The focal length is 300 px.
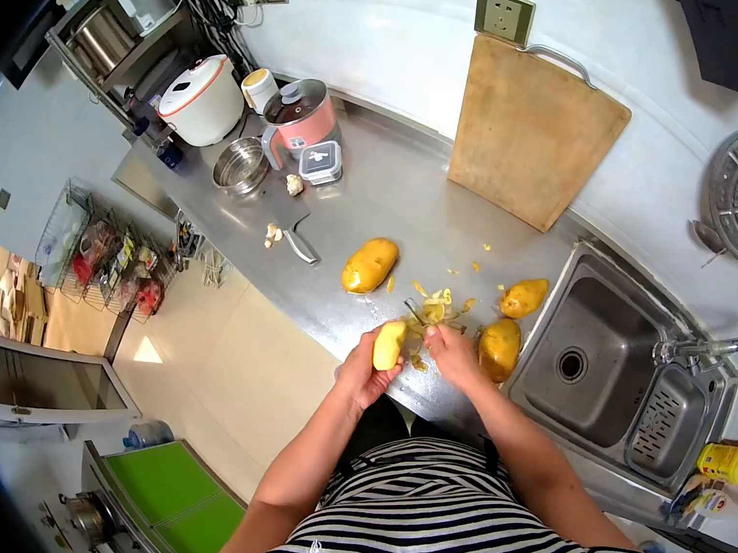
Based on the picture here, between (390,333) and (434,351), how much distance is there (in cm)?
7.5

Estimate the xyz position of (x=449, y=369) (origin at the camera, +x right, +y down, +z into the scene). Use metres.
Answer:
(0.115, 0.135, 0.408)

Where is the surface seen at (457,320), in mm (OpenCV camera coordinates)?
(176, 90, 576)

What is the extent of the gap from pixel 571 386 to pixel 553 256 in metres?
0.387

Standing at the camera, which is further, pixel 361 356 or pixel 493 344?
pixel 493 344

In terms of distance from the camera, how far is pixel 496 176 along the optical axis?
0.547 metres

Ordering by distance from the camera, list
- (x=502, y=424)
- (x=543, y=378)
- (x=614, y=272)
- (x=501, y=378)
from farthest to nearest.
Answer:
1. (x=543, y=378)
2. (x=614, y=272)
3. (x=501, y=378)
4. (x=502, y=424)

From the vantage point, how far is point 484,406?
1.215 feet

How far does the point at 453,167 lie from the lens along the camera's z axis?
0.588 metres

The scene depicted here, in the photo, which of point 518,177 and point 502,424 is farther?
point 518,177

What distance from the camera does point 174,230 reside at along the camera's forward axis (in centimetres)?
144.5

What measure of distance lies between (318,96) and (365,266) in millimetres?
437

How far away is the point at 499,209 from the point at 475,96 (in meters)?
0.288

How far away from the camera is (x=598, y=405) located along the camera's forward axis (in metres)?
0.590

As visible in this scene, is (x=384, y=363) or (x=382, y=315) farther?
(x=382, y=315)

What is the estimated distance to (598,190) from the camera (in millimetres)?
417

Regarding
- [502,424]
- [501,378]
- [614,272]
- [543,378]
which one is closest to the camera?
[502,424]

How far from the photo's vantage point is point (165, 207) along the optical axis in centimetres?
136.4

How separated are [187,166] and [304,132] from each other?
555mm

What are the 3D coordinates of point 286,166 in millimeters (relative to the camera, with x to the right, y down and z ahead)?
(-231, -294, 751)

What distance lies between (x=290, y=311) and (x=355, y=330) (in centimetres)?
14.8

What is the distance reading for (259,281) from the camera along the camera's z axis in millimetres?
663

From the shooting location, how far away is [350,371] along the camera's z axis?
404 millimetres
